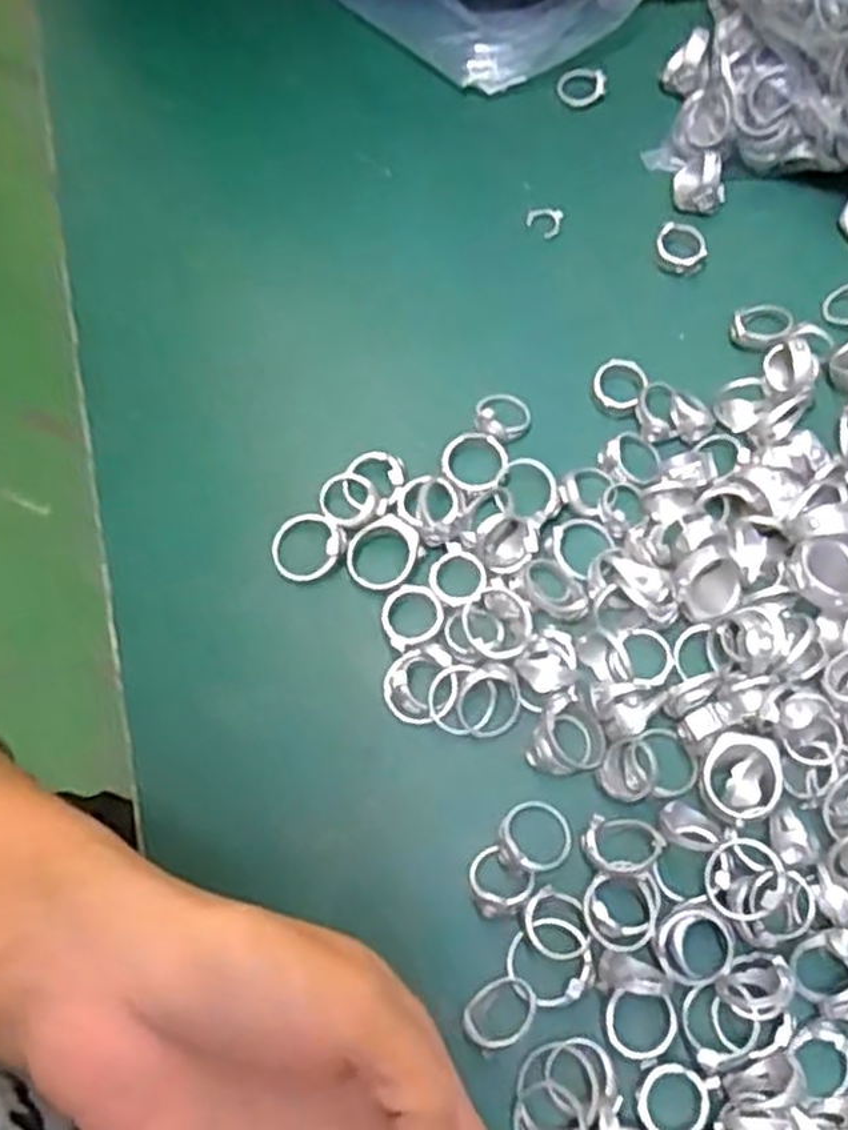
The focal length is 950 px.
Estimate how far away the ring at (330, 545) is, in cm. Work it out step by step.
Edges: (270, 547), (345, 547)
True span ≈ 2.7 cm
Apparent span = 345 - 270 = 75 px
Depth = focal length × true span / apparent span = 950 × 2.7 / 75 = 34.2 cm
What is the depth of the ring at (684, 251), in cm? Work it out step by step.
Edges: (680, 222), (680, 276)
True span ≈ 2.3 cm
Apparent span = 276 - 222 = 54 px
Depth = focal length × true span / apparent span = 950 × 2.3 / 54 = 40.5 cm
